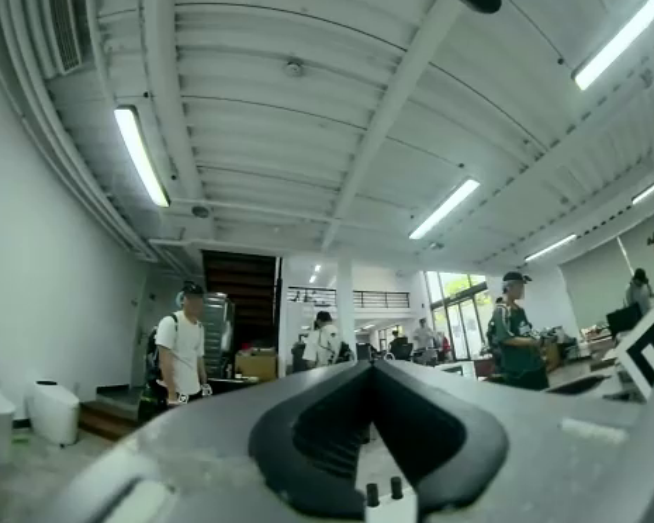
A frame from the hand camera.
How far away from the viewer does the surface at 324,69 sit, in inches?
47.0 inches.
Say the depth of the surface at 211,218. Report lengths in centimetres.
280.6 centimetres.
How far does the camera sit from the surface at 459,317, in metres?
4.517 metres.
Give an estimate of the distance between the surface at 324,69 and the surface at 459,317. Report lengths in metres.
5.427 metres.
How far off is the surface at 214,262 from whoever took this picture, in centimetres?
356.7 centimetres.
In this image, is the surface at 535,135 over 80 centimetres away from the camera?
Yes.
